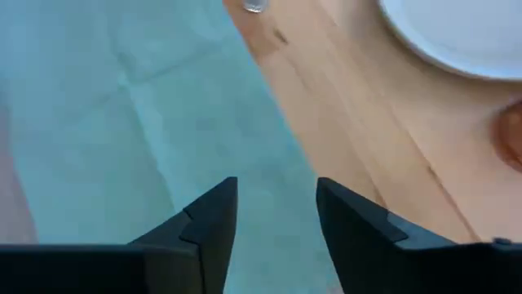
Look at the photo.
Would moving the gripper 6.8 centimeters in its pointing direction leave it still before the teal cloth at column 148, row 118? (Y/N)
Y

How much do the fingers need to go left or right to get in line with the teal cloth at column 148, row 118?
About 11.9 centimeters left, I think.

